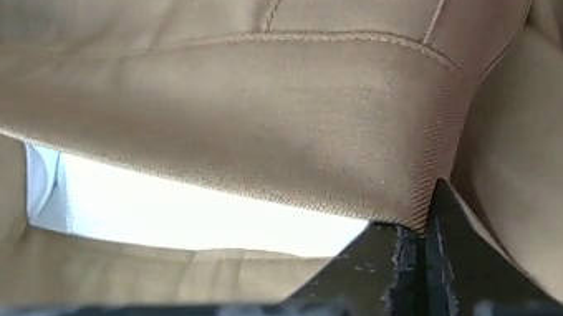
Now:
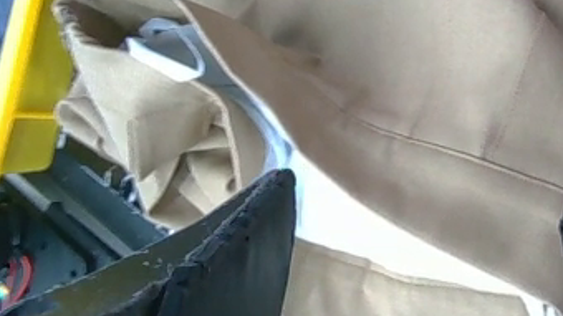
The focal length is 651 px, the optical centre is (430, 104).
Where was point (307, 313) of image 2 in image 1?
out of view
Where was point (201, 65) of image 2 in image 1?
out of view
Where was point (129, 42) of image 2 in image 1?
out of view
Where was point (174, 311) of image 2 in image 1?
on the gripper
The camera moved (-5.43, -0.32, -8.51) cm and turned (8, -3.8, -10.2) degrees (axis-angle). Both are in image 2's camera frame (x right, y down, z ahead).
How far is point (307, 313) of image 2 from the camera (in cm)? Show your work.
Same point in image 1: out of view, so can't triangulate
Depth ~ 33.5 cm
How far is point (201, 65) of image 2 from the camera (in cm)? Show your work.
Same point in image 1: out of view, so can't triangulate
Depth ~ 27.8 cm
